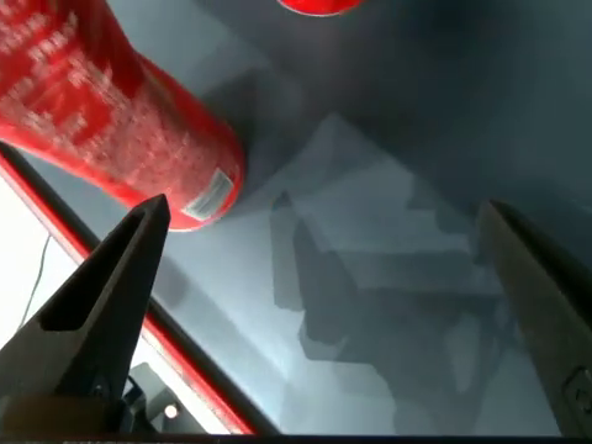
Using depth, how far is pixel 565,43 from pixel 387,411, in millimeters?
213 millimeters.

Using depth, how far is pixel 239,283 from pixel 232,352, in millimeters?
36 millimeters.

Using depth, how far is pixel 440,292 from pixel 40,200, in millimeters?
227 millimeters.

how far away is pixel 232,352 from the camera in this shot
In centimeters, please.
20.7 centimeters.

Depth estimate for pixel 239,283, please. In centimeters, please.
21.4 centimeters.

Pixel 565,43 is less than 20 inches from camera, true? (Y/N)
Y.

